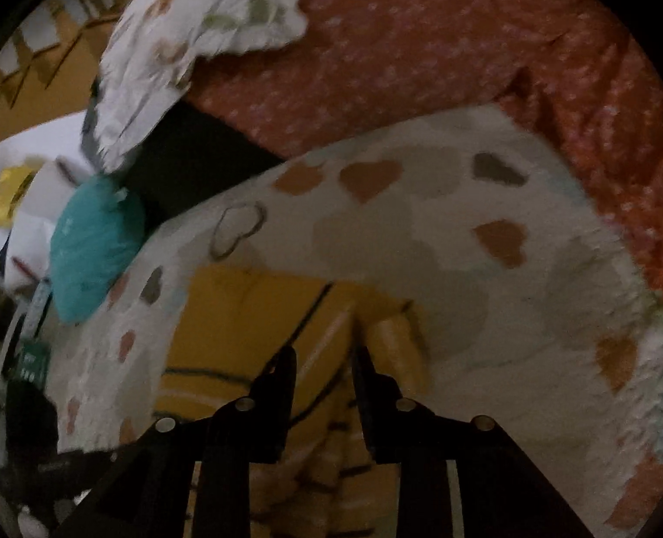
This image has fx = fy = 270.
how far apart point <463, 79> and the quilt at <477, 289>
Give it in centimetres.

36.6 centimetres

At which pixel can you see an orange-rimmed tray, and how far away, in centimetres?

I can't spot any orange-rimmed tray.

